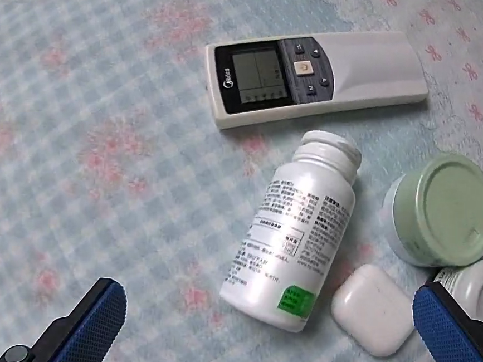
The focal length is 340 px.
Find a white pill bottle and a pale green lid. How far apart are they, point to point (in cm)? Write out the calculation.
White pill bottle: pixel (291, 245), depth: about 16.4 cm
Pale green lid: pixel (445, 205), depth: about 18.6 cm
Offset across the image: about 9.6 cm
Depth offset = 18.6 - 16.4 = 2.2 cm
Total distance = sqrt(offset across the image^2 + depth offset^2) = sqrt(9.6^2 + 2.2^2) = 9.8 cm
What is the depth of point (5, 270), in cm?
17.4
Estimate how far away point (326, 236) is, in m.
0.170
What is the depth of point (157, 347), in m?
0.181
